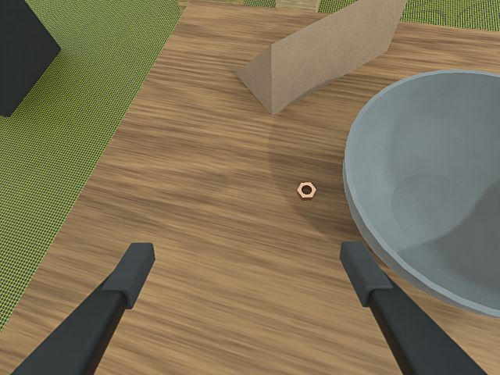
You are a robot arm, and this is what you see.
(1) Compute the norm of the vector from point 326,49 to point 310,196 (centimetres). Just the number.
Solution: 12
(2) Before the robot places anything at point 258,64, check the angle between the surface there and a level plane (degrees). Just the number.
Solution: 90
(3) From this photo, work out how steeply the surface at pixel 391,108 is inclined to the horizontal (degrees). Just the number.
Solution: 72
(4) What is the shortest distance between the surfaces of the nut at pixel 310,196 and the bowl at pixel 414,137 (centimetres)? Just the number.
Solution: 3
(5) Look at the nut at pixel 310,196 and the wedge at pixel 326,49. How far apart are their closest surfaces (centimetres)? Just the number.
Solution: 8
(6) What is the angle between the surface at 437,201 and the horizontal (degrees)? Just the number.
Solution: 0
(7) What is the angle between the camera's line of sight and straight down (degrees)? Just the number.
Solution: 26
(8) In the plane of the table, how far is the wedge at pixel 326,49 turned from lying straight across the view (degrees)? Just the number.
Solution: 32
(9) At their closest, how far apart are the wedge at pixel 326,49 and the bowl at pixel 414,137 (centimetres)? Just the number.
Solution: 7
